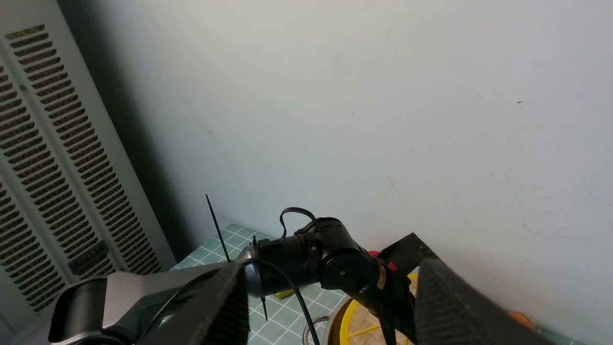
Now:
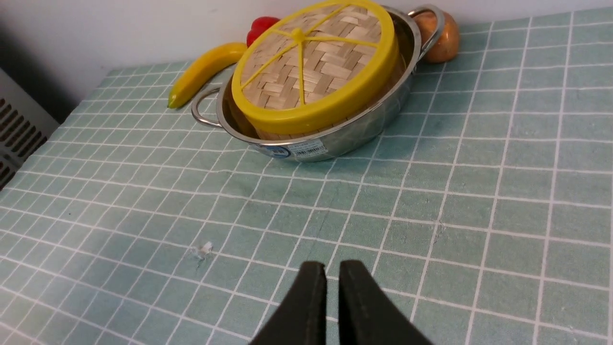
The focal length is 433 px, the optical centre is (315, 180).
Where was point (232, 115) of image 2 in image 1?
out of view
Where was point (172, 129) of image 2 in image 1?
[273, 319]
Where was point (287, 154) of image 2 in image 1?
out of view
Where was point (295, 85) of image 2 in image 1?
out of view
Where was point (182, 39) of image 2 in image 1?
hidden
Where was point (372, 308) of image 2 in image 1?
on the gripper
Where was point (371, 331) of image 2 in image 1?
on the gripper
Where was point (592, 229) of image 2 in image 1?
out of view
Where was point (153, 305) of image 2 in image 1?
out of view
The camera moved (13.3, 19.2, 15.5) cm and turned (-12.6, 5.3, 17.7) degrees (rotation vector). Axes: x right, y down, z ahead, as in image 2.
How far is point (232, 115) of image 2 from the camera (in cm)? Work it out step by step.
In image 1: out of view, so can't triangulate
Estimated depth ≈ 55.4 cm
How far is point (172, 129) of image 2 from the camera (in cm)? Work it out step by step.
In image 1: (273, 319)
Lens distortion: small
With the camera's turn undone = (273, 319) rotated by (12.6, -5.3, -17.7) degrees = (264, 233)
Disparity in y = 233 − 129 = 104 px
Pixels from centre = 233 − 180 = 53 px
Depth = (focal length × move down − pixels from centre × move ahead) / disparity = (433 × 19.2 − 53 × 15.5) / 104 = (8313.6 − 821.5) / 104 = 7492.1 / 104 = 72.0 cm
